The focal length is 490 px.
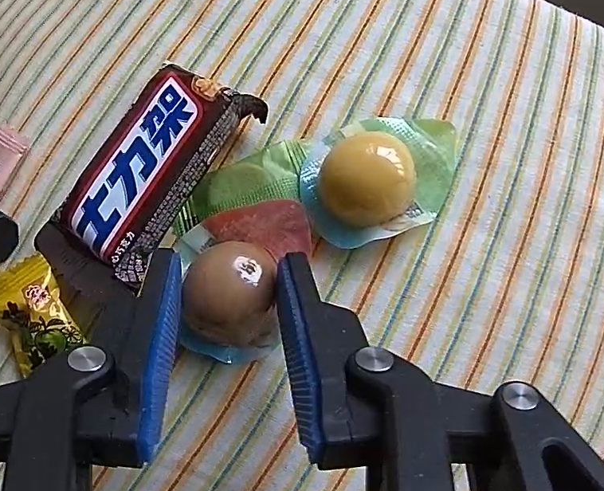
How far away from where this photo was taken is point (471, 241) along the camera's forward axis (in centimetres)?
14.3

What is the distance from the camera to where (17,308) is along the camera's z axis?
0.416 ft

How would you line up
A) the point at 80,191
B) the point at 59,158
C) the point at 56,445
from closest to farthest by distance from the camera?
the point at 56,445
the point at 80,191
the point at 59,158

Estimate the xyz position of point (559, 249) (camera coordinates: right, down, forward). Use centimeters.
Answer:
(8.2, 0.5, 14.1)

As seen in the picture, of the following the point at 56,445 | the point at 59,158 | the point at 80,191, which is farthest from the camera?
the point at 59,158

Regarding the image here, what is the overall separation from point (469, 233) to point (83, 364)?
11.3 cm

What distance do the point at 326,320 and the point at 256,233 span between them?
1.60 inches

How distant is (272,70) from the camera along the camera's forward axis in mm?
159

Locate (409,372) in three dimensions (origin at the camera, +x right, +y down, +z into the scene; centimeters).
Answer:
(2.0, 2.3, 8.5)

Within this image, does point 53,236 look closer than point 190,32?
Yes

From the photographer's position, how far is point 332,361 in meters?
0.089

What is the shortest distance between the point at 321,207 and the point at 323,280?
2.1 centimetres

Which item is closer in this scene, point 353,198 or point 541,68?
point 353,198

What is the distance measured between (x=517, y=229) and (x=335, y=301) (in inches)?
2.38

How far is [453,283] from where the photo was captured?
0.462 ft

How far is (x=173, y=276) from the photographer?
11.0 centimetres

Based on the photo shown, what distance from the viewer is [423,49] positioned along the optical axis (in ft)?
0.520

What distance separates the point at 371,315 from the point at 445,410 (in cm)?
5.8

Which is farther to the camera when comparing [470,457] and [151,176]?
[151,176]

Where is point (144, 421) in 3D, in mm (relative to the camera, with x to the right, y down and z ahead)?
(-24, 30, 74)

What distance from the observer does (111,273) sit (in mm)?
130

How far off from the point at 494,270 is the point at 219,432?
0.300 feet

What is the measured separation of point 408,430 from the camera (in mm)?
72
